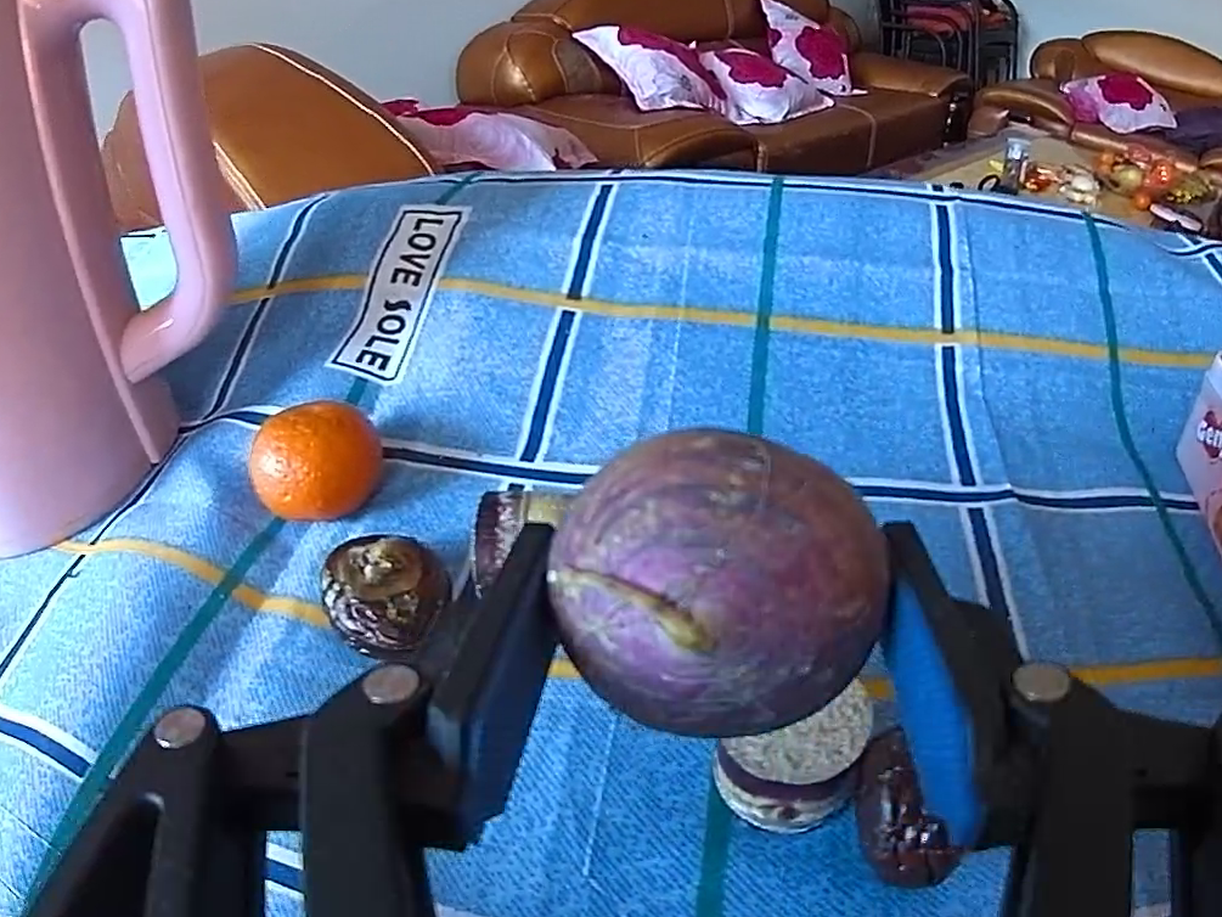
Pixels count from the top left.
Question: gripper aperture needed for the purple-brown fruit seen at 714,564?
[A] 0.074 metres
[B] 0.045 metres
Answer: [B]

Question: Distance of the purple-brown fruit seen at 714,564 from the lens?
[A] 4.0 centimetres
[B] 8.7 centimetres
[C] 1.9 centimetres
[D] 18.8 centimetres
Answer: [B]

